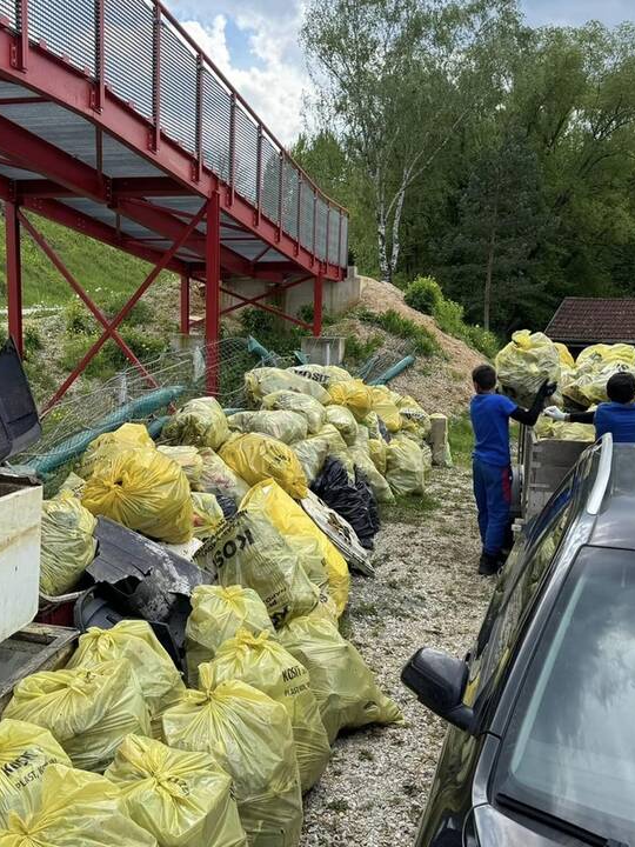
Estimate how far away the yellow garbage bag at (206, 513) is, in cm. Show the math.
Opposite edges: (198, 491), (202, 540)
Real span ≈ 33.3 cm
Span in the image = √((202 − 198)² + (540 − 491)²) = 49 px
Focal length ≈ 760 px
Depth = focal length × real span ÷ span in the image = 760 × 33.3 ÷ 49 = 516.5 cm
